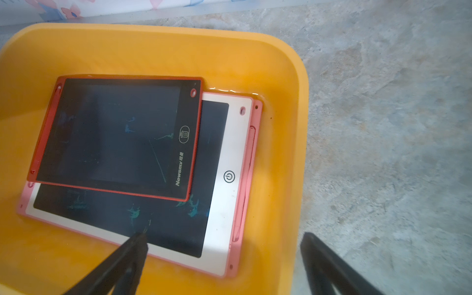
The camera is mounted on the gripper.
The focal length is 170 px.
the tablet located at x=117, y=141 width, estimated ... 0.140m
range to the tablet located at x=117, y=141 ... 0.210m
